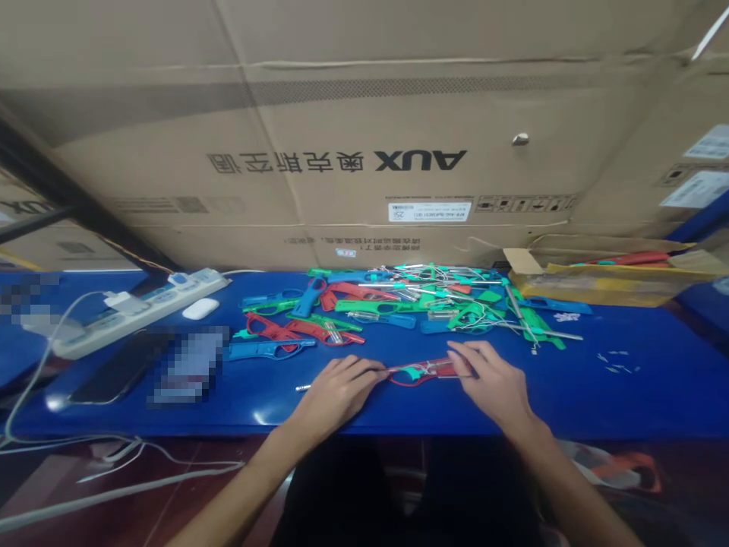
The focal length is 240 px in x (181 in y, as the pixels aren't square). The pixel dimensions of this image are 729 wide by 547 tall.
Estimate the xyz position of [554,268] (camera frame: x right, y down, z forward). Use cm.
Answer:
(33.5, -1.3, 39.6)

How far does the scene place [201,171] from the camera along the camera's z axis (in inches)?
16.41

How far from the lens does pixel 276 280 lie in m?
0.599

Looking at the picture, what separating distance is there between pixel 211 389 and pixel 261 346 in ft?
0.530

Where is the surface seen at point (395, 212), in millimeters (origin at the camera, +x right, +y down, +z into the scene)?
(59, -146, 437)

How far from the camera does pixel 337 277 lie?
56.3 cm

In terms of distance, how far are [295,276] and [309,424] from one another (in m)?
0.392

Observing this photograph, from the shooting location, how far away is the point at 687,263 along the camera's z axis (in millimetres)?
415

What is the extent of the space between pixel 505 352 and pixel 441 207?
353 millimetres

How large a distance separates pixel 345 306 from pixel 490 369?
28.6cm

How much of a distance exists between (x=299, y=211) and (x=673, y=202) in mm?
670

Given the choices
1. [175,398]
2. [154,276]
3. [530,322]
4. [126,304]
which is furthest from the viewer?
[154,276]

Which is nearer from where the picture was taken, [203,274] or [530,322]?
[530,322]

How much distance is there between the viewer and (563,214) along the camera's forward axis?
41.7cm

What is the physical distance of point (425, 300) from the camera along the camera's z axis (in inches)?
19.17

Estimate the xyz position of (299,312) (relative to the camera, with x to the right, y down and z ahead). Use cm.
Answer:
(-12.5, 10.1, 49.6)

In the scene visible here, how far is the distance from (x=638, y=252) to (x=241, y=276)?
87.3 cm

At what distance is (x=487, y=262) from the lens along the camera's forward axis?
1.766ft

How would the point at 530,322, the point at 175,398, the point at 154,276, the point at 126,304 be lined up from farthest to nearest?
1. the point at 154,276
2. the point at 126,304
3. the point at 530,322
4. the point at 175,398

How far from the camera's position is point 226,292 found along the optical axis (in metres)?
0.581

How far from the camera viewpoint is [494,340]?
0.412 m

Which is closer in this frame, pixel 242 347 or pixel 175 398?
pixel 175 398

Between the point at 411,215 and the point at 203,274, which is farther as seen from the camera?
the point at 203,274
